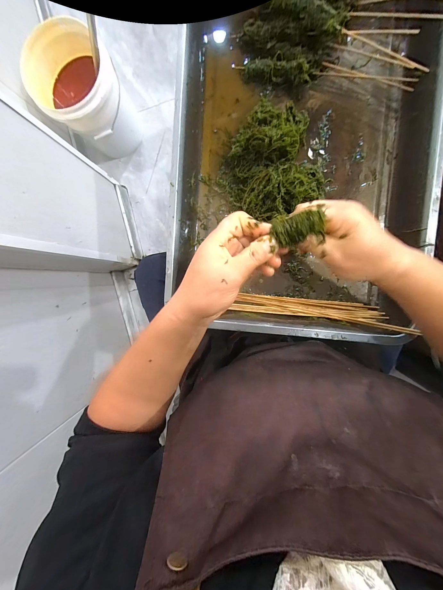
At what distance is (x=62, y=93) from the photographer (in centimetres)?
86.3

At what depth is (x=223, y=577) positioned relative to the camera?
13.5cm

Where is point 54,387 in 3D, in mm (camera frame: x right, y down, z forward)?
(-468, 259, 631)

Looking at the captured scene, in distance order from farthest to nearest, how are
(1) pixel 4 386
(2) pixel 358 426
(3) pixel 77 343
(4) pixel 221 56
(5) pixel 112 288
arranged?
(5) pixel 112 288 > (3) pixel 77 343 > (1) pixel 4 386 > (4) pixel 221 56 > (2) pixel 358 426

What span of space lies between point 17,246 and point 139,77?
1078 millimetres

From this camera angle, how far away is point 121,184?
1.071 metres

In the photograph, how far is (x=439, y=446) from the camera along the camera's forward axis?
0.176 metres

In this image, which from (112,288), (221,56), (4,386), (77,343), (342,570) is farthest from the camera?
(112,288)

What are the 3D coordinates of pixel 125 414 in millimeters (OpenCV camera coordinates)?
(-115, 143, 271)

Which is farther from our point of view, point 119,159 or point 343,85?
point 119,159

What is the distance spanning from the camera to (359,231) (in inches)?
8.91

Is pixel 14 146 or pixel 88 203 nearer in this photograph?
pixel 14 146

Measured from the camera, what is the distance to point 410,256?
0.233 meters

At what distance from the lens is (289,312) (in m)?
0.396

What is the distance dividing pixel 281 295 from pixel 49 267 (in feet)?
2.336

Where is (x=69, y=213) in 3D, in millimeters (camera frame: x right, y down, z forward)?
(-452, -243, 669)

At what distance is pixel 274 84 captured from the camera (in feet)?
1.293

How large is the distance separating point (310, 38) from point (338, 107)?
107mm

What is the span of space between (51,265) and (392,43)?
939mm

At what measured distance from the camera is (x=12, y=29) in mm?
821

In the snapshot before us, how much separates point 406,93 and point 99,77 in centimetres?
91.2

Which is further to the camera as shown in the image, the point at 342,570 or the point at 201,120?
the point at 201,120

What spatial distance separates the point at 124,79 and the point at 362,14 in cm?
110.8
